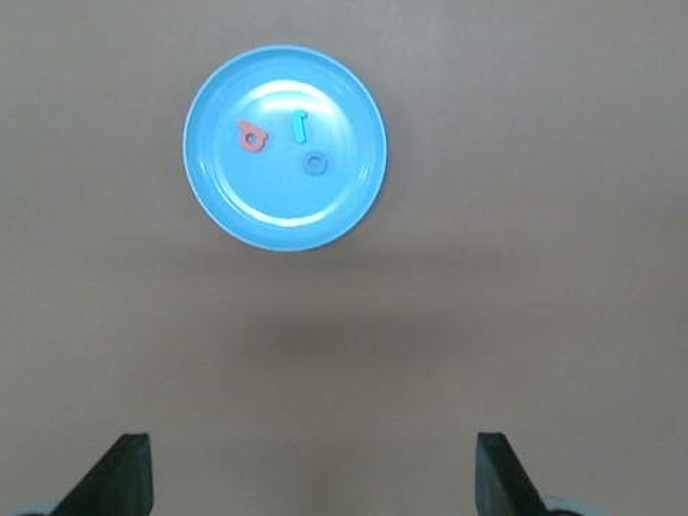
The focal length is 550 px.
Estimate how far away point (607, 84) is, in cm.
54.3
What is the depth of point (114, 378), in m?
0.605
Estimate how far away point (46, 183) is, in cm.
56.5
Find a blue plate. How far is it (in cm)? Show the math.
Position in the image: (215, 194)
Endpoints: (183, 148), (388, 148)
Size in pixels = 388 - 183 = 205 px
Physical size ≈ 19.9 cm
Depth = focal length · physical size / size in pixels = 550 · 19.9 / 205 = 53.4 cm
